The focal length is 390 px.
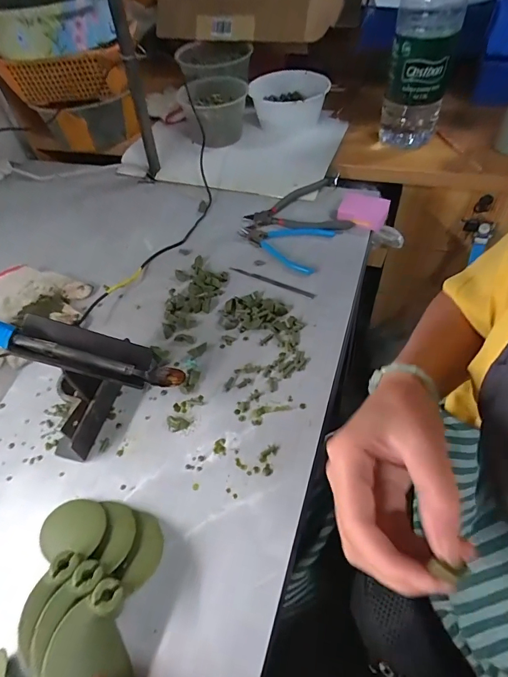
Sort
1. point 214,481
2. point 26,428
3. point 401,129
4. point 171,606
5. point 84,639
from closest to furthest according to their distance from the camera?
point 84,639 → point 171,606 → point 214,481 → point 26,428 → point 401,129

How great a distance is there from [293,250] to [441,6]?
44.3cm

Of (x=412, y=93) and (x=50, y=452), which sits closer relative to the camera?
(x=50, y=452)

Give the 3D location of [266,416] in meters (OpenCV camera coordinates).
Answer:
(0.014, 0.089, 0.440)

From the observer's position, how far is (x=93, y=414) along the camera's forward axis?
427 mm

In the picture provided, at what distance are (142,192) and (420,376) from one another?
0.709 metres

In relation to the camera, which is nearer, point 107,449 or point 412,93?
point 107,449

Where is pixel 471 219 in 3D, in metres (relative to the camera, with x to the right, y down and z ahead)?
(0.406, -0.222, 0.720)

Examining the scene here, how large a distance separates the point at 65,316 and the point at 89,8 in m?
0.590

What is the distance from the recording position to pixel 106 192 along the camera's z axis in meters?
0.833

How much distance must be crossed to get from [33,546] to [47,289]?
0.372m

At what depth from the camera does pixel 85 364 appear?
1.313 ft

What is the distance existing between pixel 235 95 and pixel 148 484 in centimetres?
81.4

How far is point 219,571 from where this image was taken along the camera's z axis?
352mm

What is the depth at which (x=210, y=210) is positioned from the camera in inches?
28.44

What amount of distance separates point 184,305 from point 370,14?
2.498ft

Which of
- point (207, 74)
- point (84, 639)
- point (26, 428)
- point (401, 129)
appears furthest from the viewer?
point (207, 74)

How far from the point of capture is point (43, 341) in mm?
397

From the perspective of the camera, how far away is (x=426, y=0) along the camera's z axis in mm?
597

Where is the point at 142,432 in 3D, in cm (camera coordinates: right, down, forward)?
(-12.8, 10.8, 44.3)

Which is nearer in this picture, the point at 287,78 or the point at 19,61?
the point at 19,61

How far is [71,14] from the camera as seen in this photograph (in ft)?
2.321

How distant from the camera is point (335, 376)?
46.0 cm
